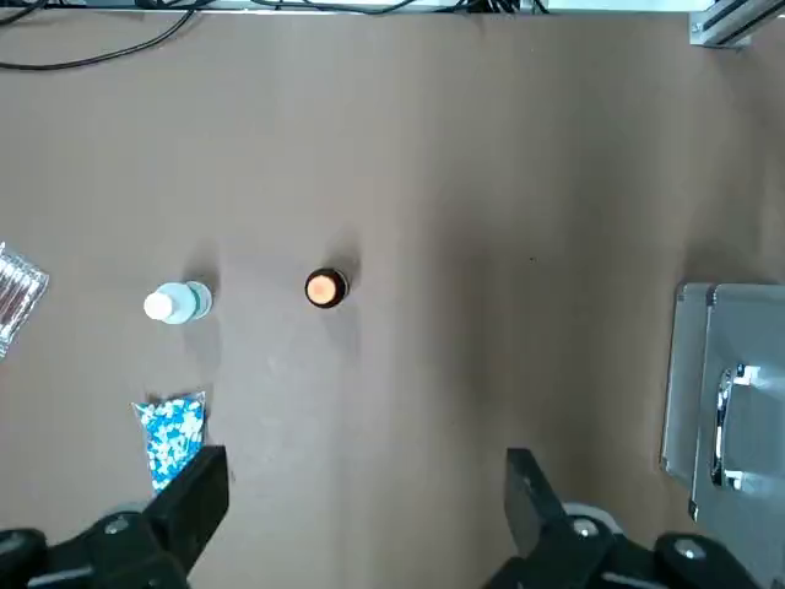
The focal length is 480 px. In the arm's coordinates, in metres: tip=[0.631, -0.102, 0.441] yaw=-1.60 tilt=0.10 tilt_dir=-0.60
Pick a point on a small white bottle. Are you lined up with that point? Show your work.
Small white bottle: pixel (176, 303)
Going straight down, the gripper lands at: (374, 327)
Gap right in the picture ~ -0.209 m
Gap up in the picture ~ 0.034 m
Picture right, in the arm's axes = (cos(yaw), sin(yaw)) = (cos(-1.60), sin(-1.60)) = (-0.029, -1.000)
Picture up, in the arm's axes = (-sin(yaw), cos(yaw)) = (1.000, -0.029)
Move = gap right * picture right + gap up * picture up = -0.209 * (-0.029, -1.000) + 0.034 * (1.000, -0.029) = (0.040, 0.208) m
Target = tip + move = (0.631, -0.102) + (0.040, 0.208) = (0.671, 0.106) m
Distance to move = sqrt(0.040**2 + 0.208**2) = 0.212 m
Lined up (within 0.02 m)? 0.212 >= 0.02, so no
